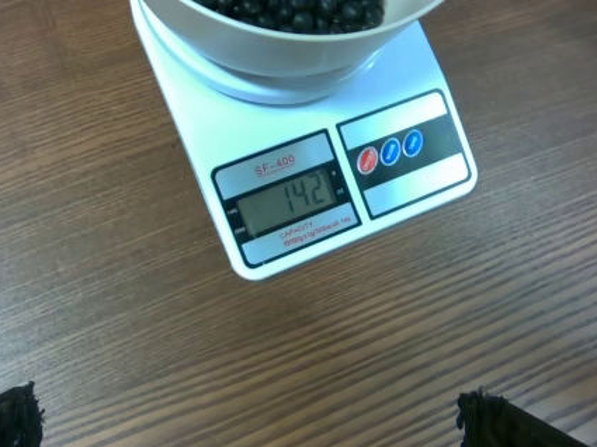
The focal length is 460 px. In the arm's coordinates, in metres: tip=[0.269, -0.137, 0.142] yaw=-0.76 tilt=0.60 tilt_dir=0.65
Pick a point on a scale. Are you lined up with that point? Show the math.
Scale: at (429, 78)
Going straight down, the gripper lands at: (228, 354)
Gap right in the image ~ 0.108 m
Gap up in the image ~ 0.154 m
Image right, in the arm's axes = (cos(yaw), sin(yaw)) = (cos(-0.76), sin(-0.76)) = (0.725, -0.689)
Image up, in the arm's axes = (-sin(yaw), cos(yaw)) = (0.689, 0.725)
Move = gap right * image right + gap up * image up = 0.108 * (0.725, -0.689) + 0.154 * (0.689, 0.725) = (0.184, 0.037) m
Target = tip + move = (0.269, -0.137) + (0.184, 0.037) = (0.453, -0.100) m
Length of the move = sqrt(0.184**2 + 0.037**2) = 0.188 m
Lined up (within 0.02 m)? 0.188 >= 0.02, so no
